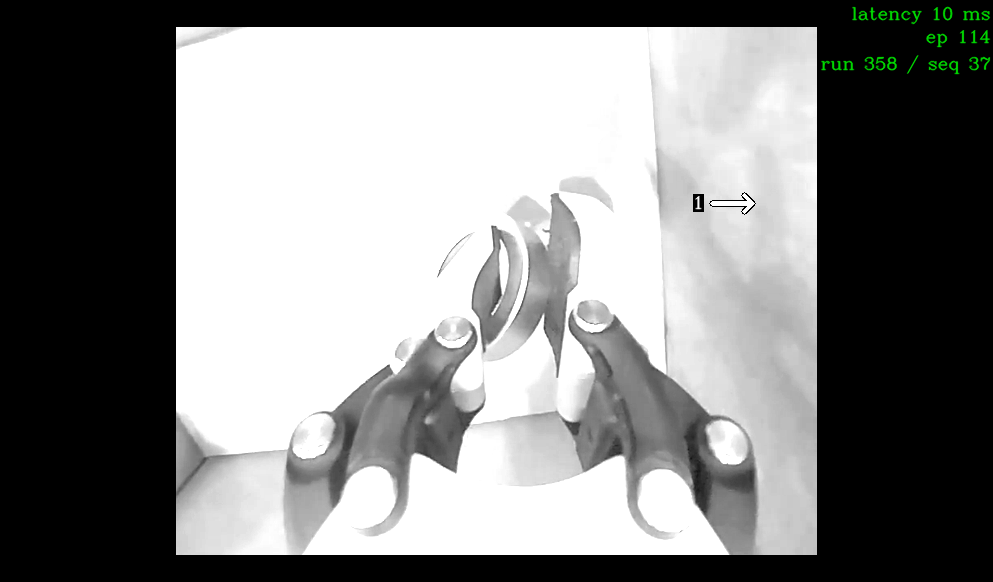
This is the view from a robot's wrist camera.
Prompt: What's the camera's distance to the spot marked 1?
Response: Looks like 9.3 cm.

